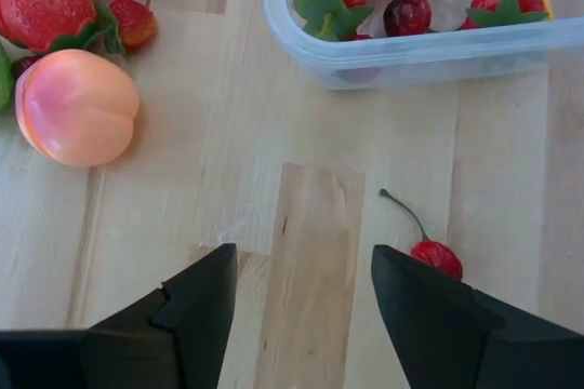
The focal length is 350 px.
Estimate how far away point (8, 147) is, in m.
0.192
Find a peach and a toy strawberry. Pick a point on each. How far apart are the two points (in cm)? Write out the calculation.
Peach: pixel (77, 93), depth ≈ 15.2 cm
Toy strawberry: pixel (45, 26), depth ≈ 16.6 cm
Gap across the image ≈ 4.3 cm
Depth gap = 16.6 − 15.2 = 1.4 cm
Distance = √(gap across the image² + depth gap²) = √(4.3² + 1.4²) = 4.5 cm
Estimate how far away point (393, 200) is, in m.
0.181
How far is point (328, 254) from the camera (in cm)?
17.9
